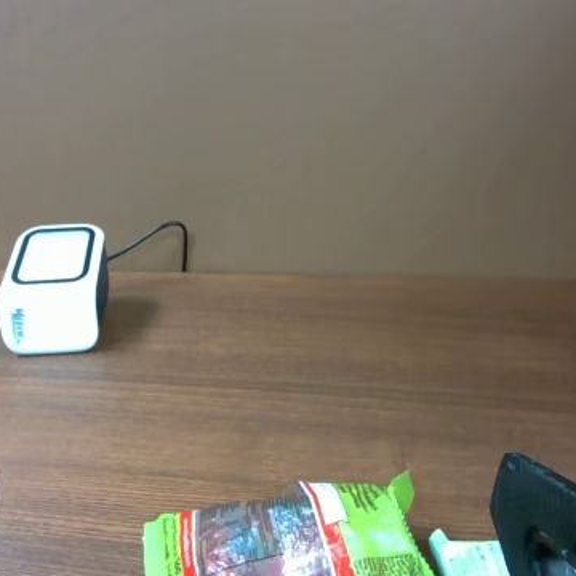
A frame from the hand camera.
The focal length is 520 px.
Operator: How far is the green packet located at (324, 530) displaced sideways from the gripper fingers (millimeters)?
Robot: right 37
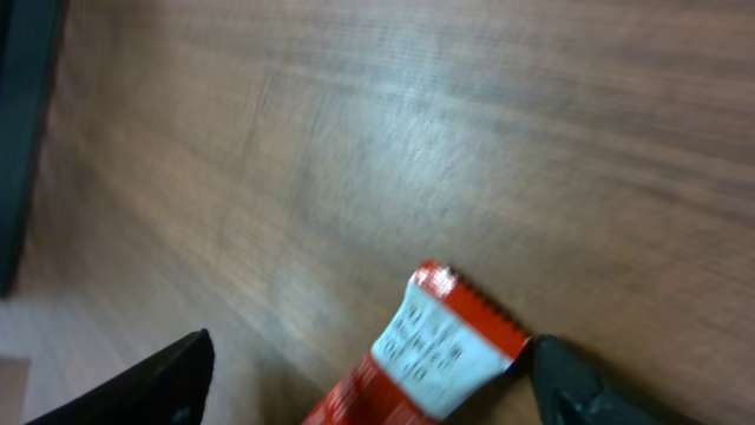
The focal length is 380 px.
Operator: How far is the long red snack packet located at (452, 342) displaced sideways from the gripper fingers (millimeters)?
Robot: right 21
